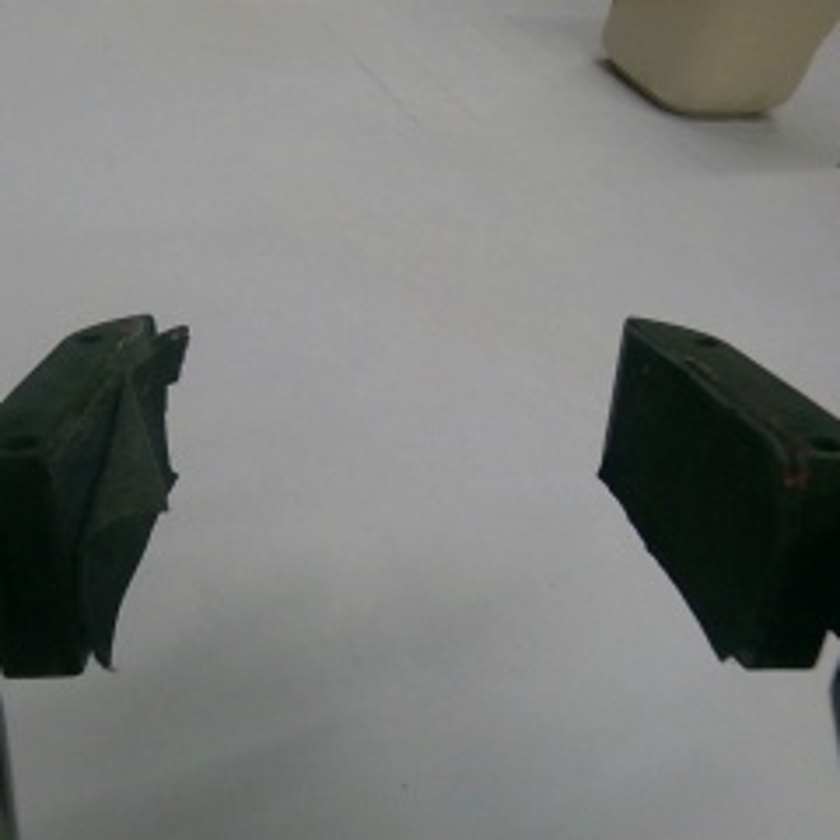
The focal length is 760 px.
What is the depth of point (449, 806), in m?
0.130
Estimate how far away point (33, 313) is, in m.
0.198
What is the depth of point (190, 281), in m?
0.218
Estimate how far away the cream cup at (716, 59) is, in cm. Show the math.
Actual span ≈ 9.3 cm
Endpoints: (607, 59), (813, 59)
Span in pixels = 813 - 607 = 206 px
Distance = focal length · actual span / span in pixels = 760 · 9.3 / 206 = 34.3 cm
